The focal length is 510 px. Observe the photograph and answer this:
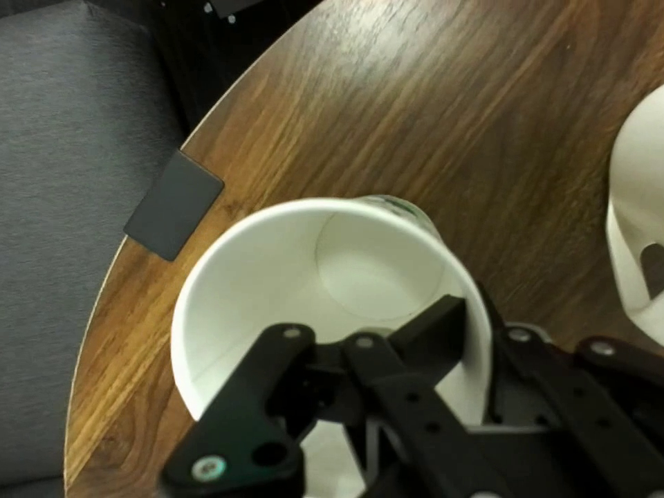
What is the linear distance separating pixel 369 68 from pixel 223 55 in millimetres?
991

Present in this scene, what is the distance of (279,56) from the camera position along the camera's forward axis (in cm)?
22.8

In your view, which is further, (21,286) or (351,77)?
(21,286)

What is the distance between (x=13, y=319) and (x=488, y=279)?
897 millimetres

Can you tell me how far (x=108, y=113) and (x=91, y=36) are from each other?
12.6 cm

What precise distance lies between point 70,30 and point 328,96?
2.531 ft

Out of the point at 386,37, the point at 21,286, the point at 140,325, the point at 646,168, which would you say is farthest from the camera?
the point at 21,286

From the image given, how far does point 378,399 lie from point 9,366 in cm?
102.8

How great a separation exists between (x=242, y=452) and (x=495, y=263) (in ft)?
0.643

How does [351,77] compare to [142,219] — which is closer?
[351,77]

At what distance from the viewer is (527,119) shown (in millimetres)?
230

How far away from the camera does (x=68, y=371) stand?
3.038ft

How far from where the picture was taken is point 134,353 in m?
0.282

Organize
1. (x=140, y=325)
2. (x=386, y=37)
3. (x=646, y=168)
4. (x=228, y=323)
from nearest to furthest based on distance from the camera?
(x=228, y=323), (x=646, y=168), (x=386, y=37), (x=140, y=325)

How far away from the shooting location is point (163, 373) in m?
0.285

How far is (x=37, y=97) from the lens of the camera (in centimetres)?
78.9

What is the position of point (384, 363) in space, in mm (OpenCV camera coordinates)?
(12, 26, 112)

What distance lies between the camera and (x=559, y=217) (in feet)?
0.799

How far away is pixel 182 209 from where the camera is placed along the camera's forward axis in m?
0.251

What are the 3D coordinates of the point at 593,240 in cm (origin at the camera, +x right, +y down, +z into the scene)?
(13.1, -0.4, 24.6)

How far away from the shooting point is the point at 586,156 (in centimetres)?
23.3

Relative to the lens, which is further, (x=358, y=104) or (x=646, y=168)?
(x=358, y=104)

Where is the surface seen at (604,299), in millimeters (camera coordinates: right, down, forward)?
(143, 26, 256)
